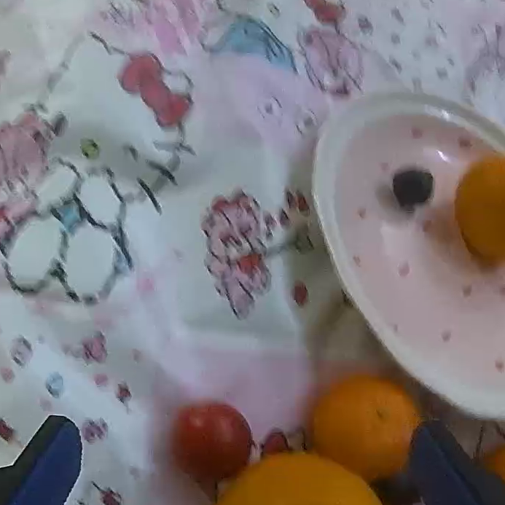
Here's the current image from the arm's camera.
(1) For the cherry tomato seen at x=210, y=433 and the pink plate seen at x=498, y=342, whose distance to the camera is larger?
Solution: the pink plate
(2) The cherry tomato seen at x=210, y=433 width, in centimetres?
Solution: 2.9 centimetres
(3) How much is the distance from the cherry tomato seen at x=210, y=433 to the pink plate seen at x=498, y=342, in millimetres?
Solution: 166 millimetres
